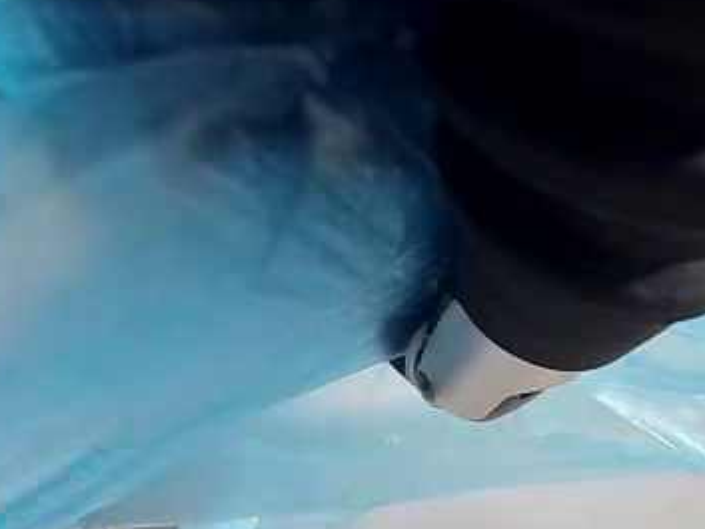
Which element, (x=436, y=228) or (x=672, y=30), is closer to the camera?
(x=672, y=30)

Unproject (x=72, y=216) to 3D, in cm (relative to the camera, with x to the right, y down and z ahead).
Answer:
(-3.3, -0.6, 7.7)

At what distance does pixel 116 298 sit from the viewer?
8.0 centimetres

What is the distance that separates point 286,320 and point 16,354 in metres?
0.034

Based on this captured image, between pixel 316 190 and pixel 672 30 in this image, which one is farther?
pixel 316 190

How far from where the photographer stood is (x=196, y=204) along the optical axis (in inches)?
3.11

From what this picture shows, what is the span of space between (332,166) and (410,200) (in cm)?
1.1

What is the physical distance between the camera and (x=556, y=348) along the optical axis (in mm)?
82

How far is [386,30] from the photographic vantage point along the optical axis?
6.8cm

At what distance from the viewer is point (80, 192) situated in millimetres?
76

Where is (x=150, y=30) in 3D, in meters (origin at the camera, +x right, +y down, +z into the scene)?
(-0.022, -0.025, 0.070)

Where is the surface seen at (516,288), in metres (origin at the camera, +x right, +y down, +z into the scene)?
(0.021, 0.003, 0.074)

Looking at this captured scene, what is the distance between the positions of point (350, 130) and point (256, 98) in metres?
0.012

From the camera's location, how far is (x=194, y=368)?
0.086 m

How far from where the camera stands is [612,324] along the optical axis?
7.4 cm

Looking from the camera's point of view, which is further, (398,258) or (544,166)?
(398,258)

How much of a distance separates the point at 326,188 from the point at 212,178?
0.014 m

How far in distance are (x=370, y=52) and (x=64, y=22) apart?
0.106 ft

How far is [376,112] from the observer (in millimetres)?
75

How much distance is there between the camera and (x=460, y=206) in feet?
0.232

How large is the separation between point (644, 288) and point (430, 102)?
0.033 metres
